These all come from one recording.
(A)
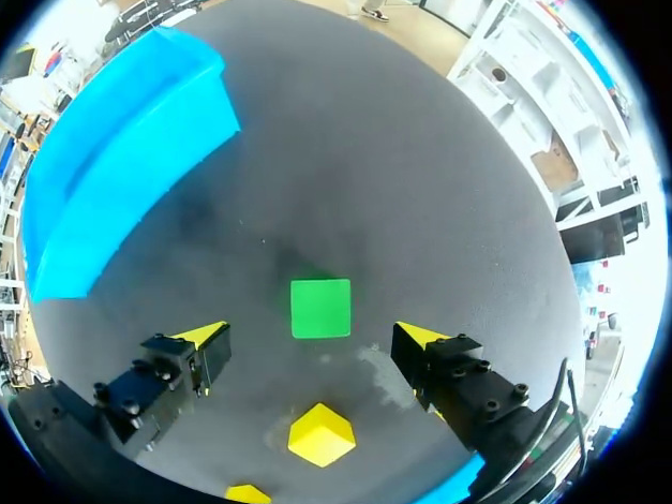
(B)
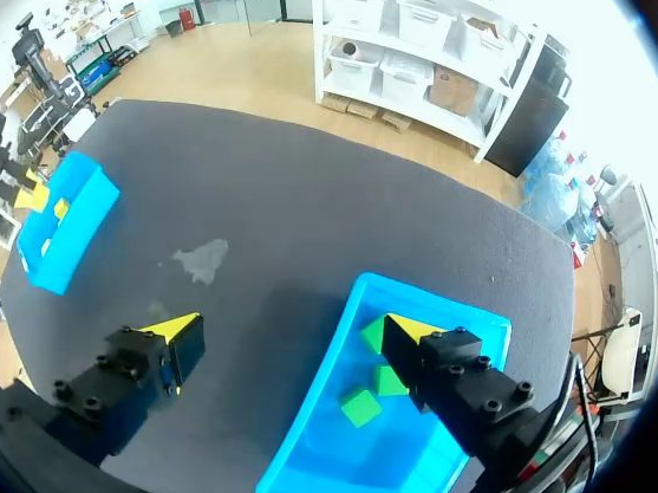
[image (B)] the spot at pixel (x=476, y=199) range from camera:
12.8 inches
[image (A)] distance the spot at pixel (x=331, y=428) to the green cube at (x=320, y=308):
3.1 inches
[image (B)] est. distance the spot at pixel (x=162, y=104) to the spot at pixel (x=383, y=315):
23.4 inches
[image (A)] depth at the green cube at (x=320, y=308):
4.2 inches
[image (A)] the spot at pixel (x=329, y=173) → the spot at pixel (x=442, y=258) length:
3.8 inches
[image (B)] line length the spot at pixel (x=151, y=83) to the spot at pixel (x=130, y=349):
111.0 inches
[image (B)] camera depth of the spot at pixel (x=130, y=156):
13.2 inches
